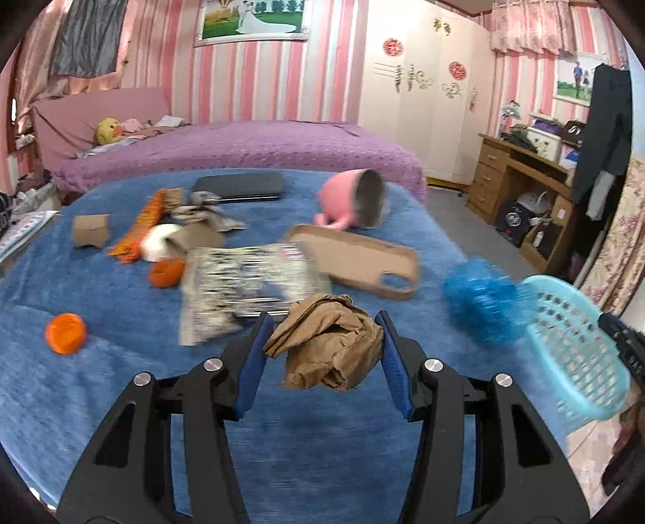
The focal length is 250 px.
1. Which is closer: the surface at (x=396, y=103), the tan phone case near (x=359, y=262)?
The tan phone case near (x=359, y=262)
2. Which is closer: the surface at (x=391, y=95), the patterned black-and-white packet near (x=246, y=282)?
The patterned black-and-white packet near (x=246, y=282)
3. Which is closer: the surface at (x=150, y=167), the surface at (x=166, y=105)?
The surface at (x=150, y=167)
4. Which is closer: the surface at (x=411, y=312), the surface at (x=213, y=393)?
The surface at (x=213, y=393)
